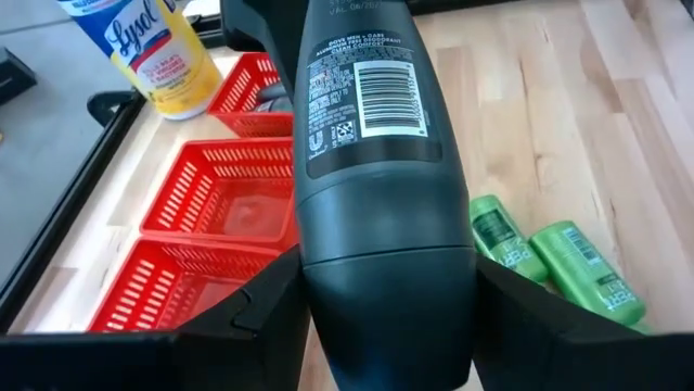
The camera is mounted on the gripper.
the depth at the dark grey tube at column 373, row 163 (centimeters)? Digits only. 7.4
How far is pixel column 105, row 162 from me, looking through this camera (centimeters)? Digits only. 48.4
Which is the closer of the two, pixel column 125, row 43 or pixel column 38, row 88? pixel column 125, row 43
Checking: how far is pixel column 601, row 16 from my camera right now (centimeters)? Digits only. 42.4
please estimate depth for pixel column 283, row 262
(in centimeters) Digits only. 9.1
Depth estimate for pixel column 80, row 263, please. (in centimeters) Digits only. 39.9
